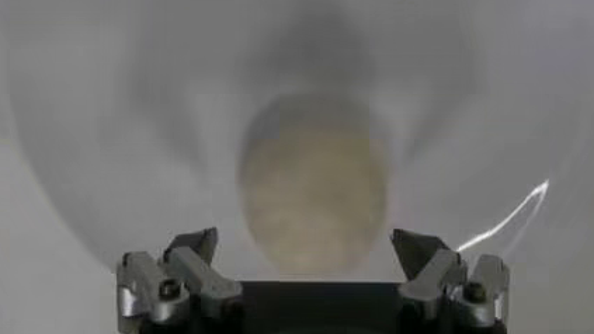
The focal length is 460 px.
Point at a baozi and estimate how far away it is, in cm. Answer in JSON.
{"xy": [312, 184], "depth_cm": 26.6}
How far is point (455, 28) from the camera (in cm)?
27.0
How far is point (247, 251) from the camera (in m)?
0.268
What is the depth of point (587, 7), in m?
0.278
